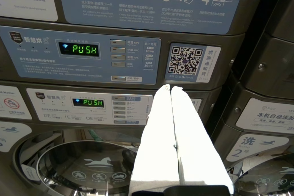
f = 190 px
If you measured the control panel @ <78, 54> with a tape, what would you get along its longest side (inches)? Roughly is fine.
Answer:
11
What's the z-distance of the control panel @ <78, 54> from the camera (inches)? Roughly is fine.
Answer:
14
